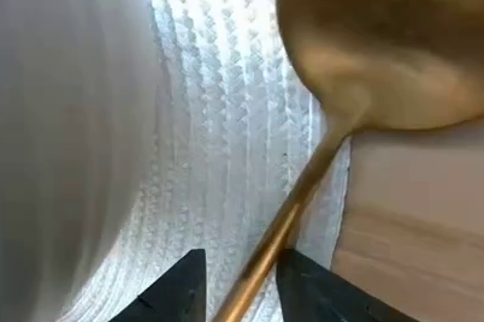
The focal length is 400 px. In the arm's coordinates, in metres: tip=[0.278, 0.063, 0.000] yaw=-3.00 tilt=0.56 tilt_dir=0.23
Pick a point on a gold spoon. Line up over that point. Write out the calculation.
Gold spoon: at (415, 59)
Where the gripper would land: (266, 260)
Gap right in the picture ≈ 0.028 m
Gap up in the picture ≈ 0.056 m
Picture right, in the arm's axes = (cos(yaw), sin(yaw)) = (cos(-3.00), sin(-3.00)) = (-0.990, -0.141)
Picture up, in the arm's axes = (-sin(yaw), cos(yaw)) = (0.141, -0.990)
Move = gap right × picture right + gap up × picture up = 0.028 × (-0.990, -0.141) + 0.056 × (0.141, -0.990) = (-0.020, -0.059) m
Target = tip + move = (0.278, 0.063) + (-0.020, -0.059) = (0.258, 0.004) m
Length of the move = √((-0.020)² + (-0.059)²) = 0.062 m
Lined up before moving (within 0.02 m)? 0.062 ≥ 0.02, so no
